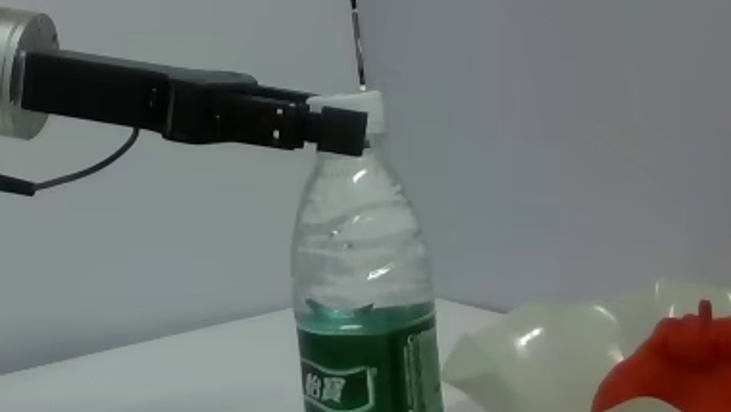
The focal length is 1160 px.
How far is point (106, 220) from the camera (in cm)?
88.3
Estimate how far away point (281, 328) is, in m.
0.875
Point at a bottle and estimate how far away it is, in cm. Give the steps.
Pixel: (364, 291)
Endpoints: (297, 320), (433, 306)
Apparent span = √((433 − 297)² + (320 − 306)²) = 137 px
Actual span ≈ 5.6 cm
Depth = focal length × actual span ÷ apparent span = 1160 × 5.6 ÷ 137 = 47.4 cm
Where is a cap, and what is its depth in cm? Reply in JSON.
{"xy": [372, 108], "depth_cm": 47.4}
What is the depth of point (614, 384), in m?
0.485
